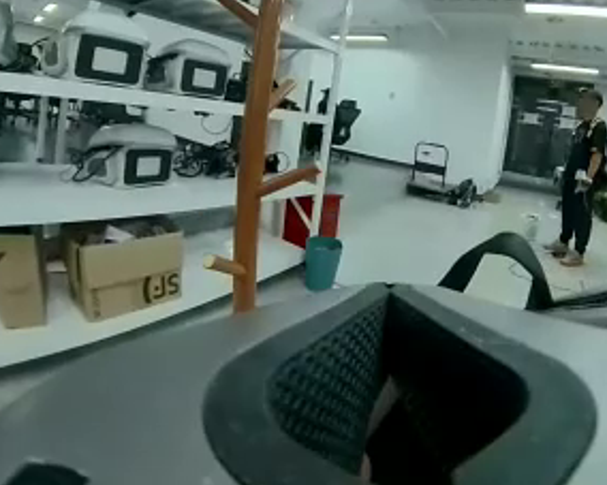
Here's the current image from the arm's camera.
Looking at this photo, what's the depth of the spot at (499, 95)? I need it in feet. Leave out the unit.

12.3

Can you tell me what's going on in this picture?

It shows a bright indoor workspace with white shelves holding pale machines and cardboard boxes, a wooden pole with pegs, a person standing at the right, and a dark, mesh-lined object with an opening close to the camera.

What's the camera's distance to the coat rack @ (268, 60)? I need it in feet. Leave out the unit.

1.2

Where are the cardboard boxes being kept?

On the bottom white shelf

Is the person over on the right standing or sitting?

The person is standing.

